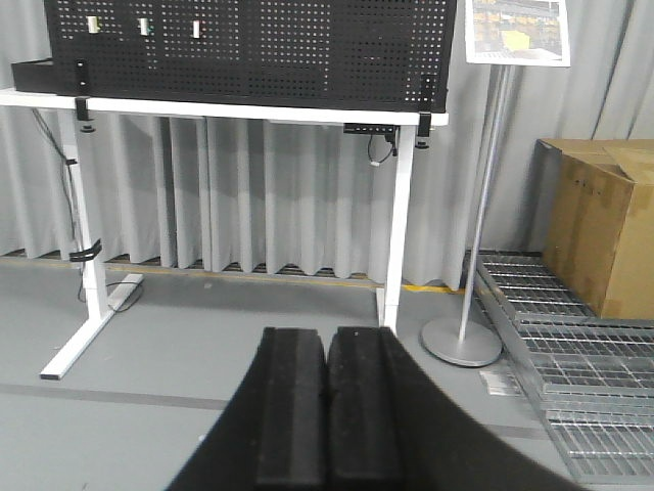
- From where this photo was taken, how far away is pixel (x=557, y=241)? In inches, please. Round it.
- around 75 in
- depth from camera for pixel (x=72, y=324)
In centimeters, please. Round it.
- around 183 cm
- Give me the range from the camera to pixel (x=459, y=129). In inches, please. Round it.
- around 77 in
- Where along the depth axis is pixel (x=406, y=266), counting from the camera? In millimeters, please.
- around 2224 mm
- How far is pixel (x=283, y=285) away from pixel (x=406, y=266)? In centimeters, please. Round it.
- around 54 cm
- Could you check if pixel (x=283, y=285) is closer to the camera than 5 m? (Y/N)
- Y
